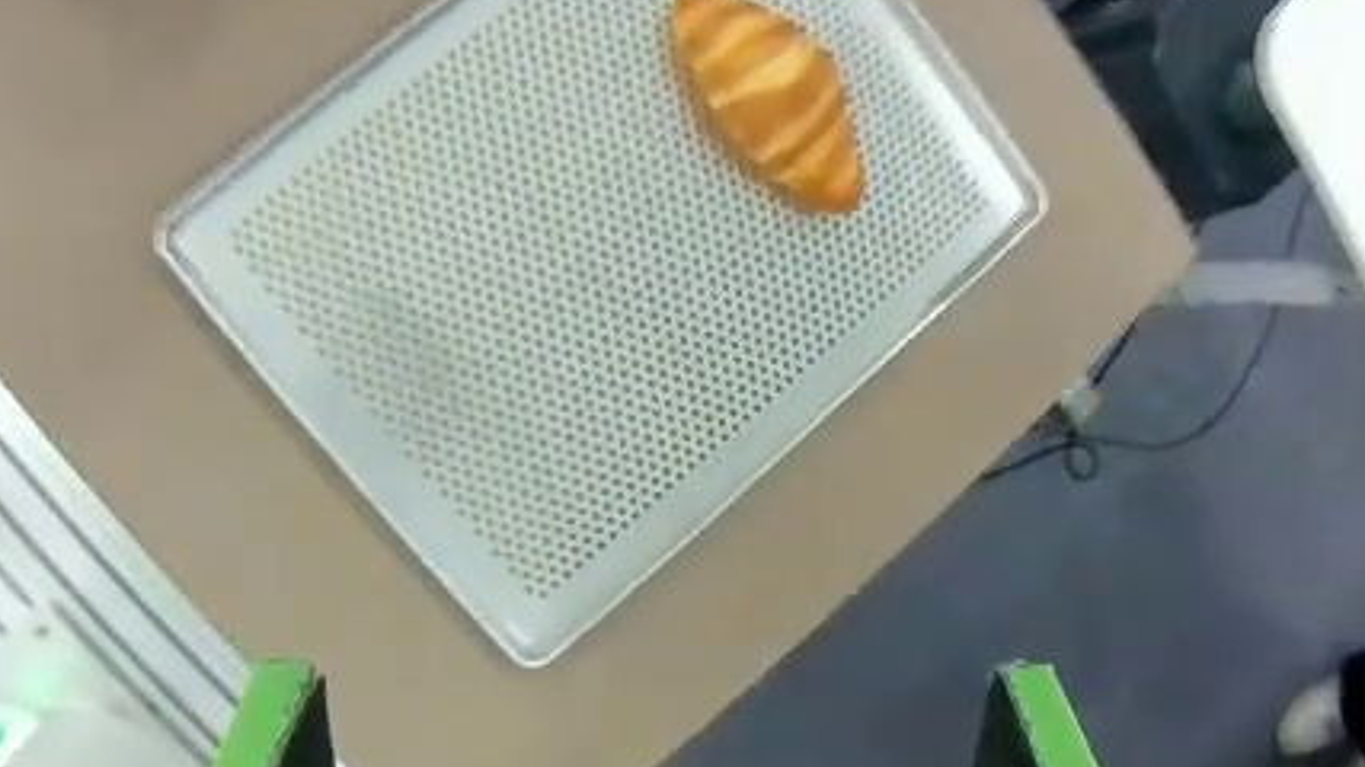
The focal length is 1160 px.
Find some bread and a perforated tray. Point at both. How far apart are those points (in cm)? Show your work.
Bread: pixel (762, 81), depth ≈ 57.6 cm
Perforated tray: pixel (500, 273), depth ≈ 59.9 cm
Gap in the image plane ≈ 16.6 cm
Depth gap = 59.9 − 57.6 = 2.3 cm
Straight-line distance = √(gap in the image plane² + depth gap²) = √(16.6² + 2.3²) = 16.8 cm
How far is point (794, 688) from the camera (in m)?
1.62
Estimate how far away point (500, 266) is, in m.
0.60
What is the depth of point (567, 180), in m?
0.60
